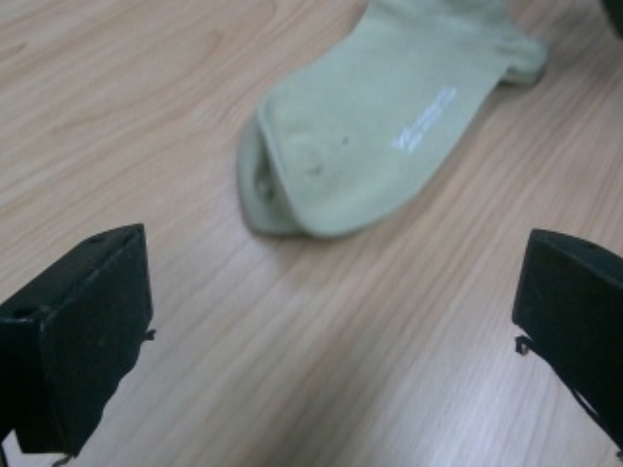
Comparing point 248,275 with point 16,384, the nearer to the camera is point 16,384.
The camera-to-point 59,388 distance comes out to 6.1 cm.
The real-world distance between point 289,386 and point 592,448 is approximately 9.9 cm.
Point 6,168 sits 16.5 cm from the camera.
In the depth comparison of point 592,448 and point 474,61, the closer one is point 592,448.
